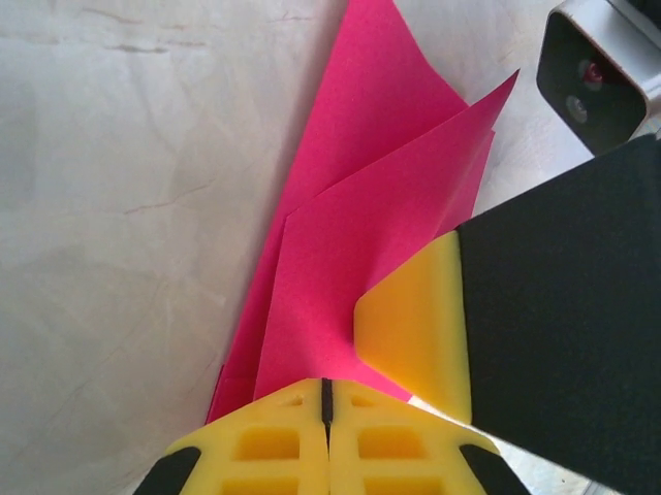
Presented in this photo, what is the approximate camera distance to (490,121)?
0.134 metres

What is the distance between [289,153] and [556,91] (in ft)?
0.329

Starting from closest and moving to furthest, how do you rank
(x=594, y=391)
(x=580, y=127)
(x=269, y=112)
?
1. (x=594, y=391)
2. (x=269, y=112)
3. (x=580, y=127)

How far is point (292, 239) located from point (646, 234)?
6.7 centimetres

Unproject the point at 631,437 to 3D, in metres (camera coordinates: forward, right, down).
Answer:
(0.058, 0.044, 0.027)

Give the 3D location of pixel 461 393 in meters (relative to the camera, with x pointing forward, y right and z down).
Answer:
(0.071, 0.024, 0.026)

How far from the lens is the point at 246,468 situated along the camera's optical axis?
0.190 feet

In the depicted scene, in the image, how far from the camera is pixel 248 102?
0.085 m

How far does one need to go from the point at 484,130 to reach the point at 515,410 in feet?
0.316

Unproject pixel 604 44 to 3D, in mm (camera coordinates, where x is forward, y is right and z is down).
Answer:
(104, 73, -53)

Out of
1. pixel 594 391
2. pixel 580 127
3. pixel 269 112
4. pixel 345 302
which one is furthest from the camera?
pixel 580 127

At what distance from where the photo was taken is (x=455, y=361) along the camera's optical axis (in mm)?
73

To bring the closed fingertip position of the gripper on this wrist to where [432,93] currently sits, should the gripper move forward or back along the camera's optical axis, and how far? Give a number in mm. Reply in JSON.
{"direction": "forward", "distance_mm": 32}

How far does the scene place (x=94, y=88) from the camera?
0.215ft

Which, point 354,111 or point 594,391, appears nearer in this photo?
point 594,391

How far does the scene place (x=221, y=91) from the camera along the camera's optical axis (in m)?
0.080

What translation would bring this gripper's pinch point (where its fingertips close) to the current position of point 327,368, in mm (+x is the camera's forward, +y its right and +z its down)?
(17, 0, -3)

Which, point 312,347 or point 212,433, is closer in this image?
point 212,433

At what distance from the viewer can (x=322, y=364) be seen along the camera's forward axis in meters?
0.108

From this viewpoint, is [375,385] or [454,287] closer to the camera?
[454,287]

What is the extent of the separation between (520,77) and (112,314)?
173mm

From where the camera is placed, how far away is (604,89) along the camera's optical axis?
0.369 ft

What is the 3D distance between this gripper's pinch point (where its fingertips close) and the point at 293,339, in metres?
0.017

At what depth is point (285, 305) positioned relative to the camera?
0.098m

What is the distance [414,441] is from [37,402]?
0.212 feet

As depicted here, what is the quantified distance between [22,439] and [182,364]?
0.028 metres

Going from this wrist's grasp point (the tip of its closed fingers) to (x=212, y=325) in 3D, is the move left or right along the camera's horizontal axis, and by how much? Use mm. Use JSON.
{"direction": "left", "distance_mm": 25}
